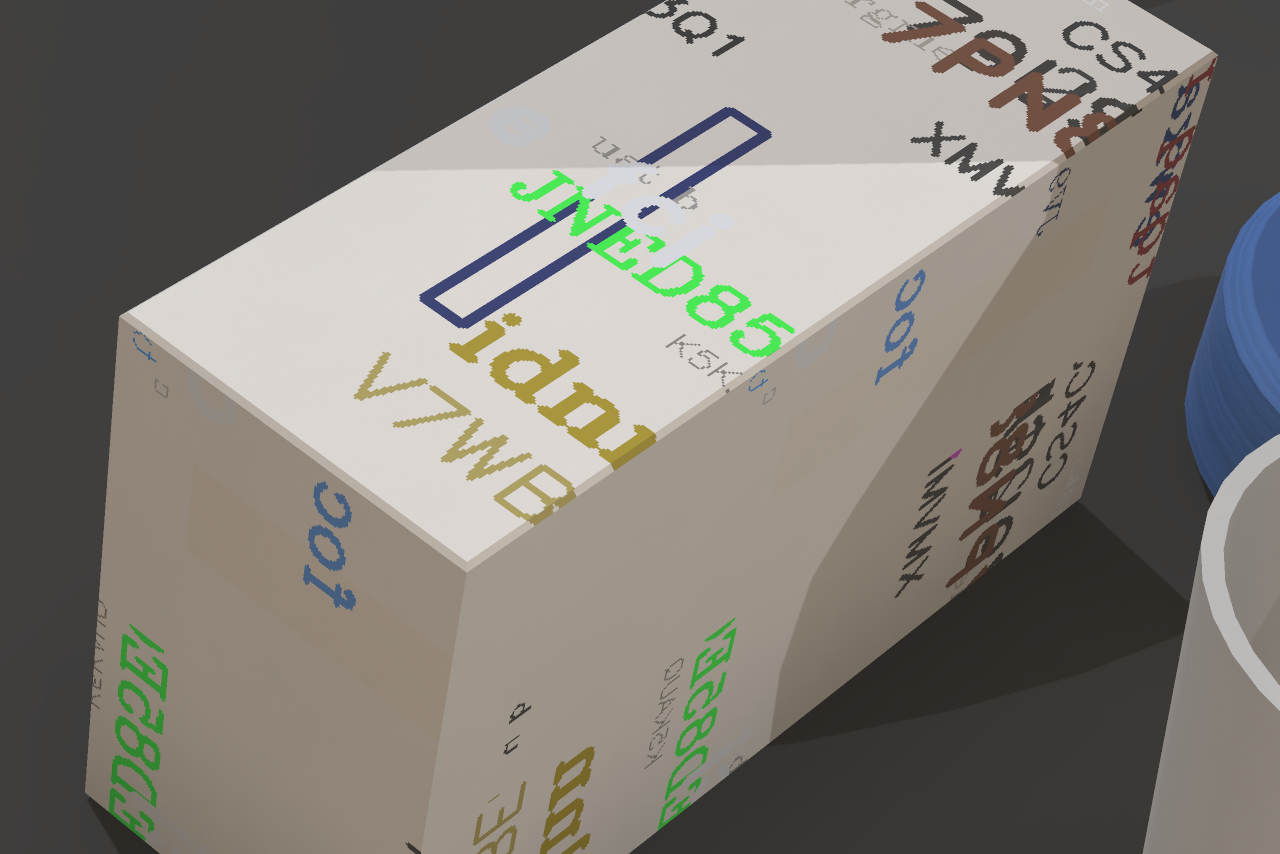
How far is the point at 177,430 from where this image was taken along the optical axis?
50.8cm

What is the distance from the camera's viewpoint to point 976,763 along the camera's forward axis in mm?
601

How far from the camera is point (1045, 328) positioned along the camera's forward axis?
0.592 metres

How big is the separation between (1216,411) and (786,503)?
0.125 meters

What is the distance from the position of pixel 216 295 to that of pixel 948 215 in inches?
4.26

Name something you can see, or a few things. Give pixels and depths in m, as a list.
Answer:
- box (620,420): 0.503 m

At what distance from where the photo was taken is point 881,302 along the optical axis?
535 millimetres

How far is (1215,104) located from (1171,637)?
0.151m

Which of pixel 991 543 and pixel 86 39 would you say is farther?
pixel 86 39

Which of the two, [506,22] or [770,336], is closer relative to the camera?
[770,336]

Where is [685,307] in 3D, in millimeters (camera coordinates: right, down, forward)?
(6, -16, 522)

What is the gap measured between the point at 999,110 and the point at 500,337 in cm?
9.7

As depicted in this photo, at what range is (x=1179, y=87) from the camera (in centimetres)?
58.0

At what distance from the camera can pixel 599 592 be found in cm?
51.4

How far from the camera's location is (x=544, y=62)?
71.9 centimetres

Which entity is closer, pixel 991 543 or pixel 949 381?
pixel 949 381

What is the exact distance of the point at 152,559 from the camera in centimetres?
52.6

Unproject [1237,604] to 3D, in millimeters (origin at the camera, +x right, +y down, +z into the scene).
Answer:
(82, 24, 518)
